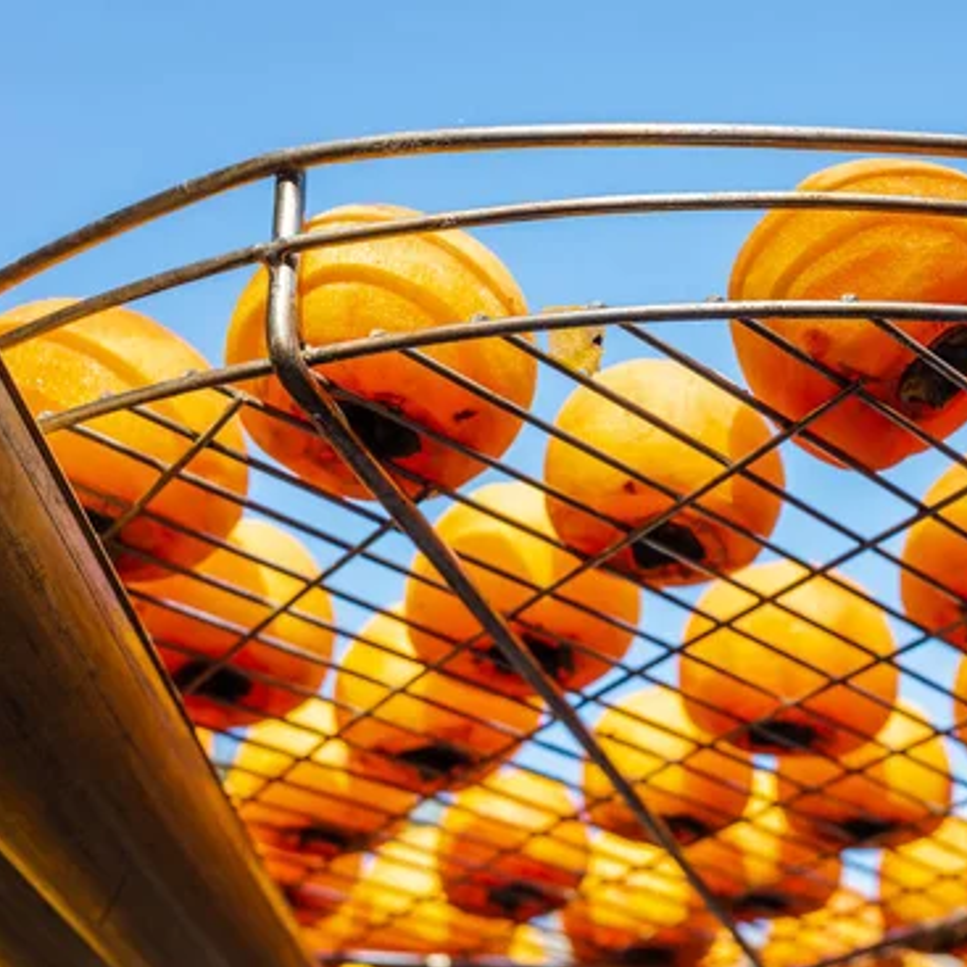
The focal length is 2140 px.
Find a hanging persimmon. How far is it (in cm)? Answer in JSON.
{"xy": [393, 380], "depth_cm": 48.3}
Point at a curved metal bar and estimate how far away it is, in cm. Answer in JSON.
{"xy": [689, 135], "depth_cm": 40.8}
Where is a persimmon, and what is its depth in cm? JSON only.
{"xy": [881, 277], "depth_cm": 48.5}
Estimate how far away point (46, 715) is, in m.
0.367
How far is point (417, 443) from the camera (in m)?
0.500
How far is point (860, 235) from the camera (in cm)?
48.7
